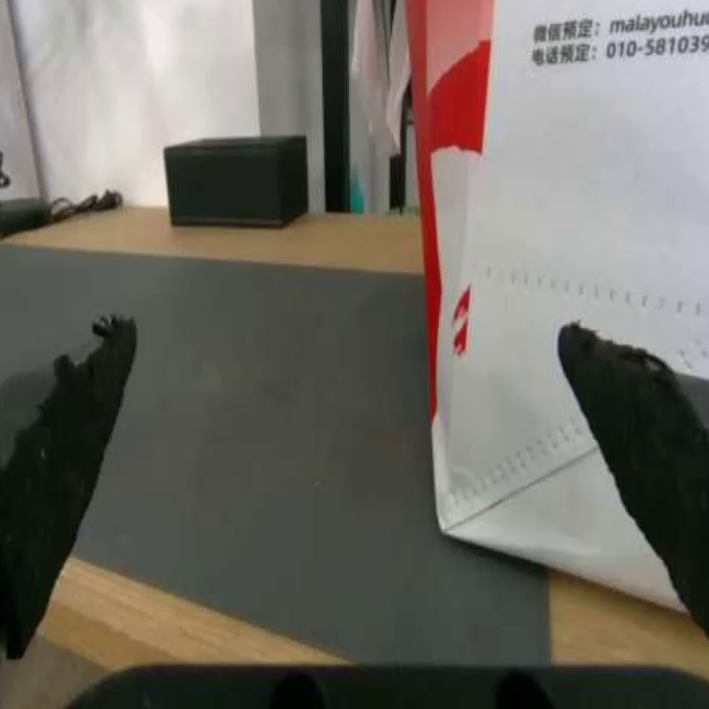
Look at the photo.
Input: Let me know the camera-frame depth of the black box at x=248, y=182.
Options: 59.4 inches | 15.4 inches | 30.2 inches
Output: 30.2 inches
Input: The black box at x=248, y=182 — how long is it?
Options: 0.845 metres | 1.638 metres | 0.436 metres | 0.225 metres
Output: 0.225 metres
